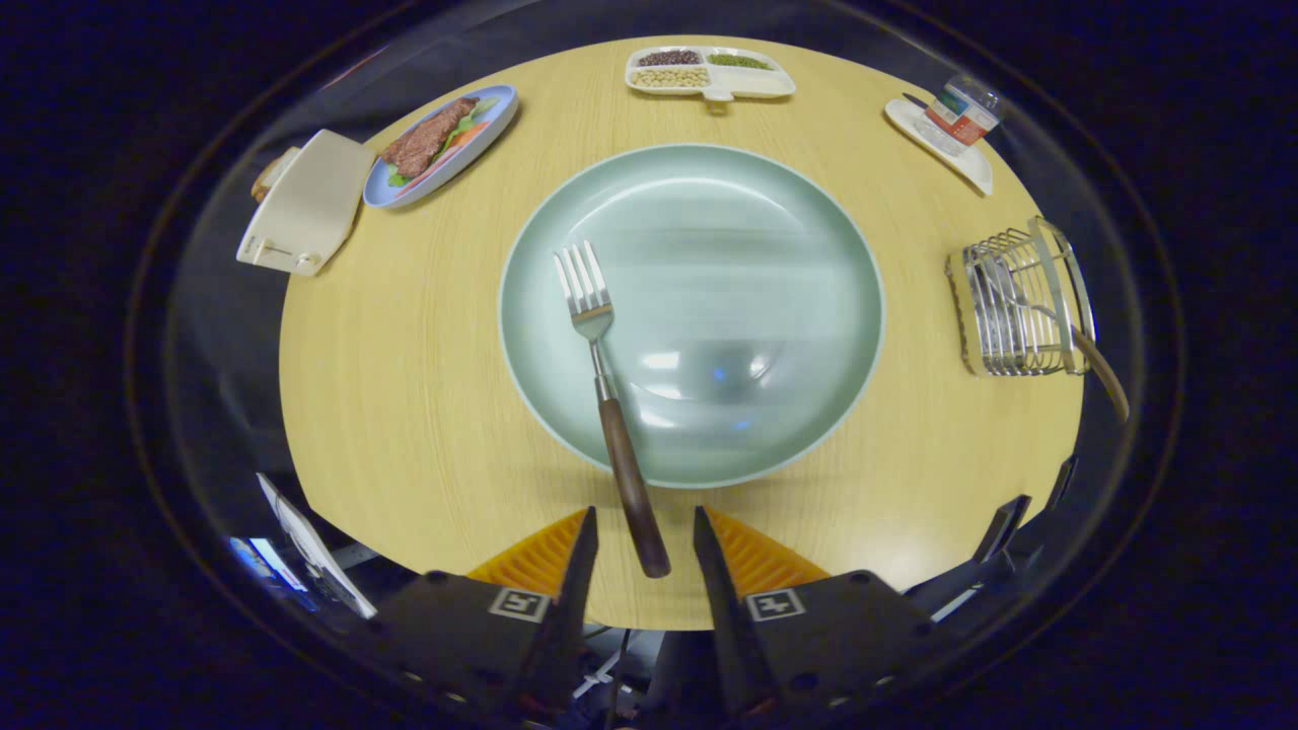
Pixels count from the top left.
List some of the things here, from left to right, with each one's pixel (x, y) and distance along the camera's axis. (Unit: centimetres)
fork with wooden handle: [582, 282]; 16.4 cm
light green plate: [746, 326]; 15.7 cm

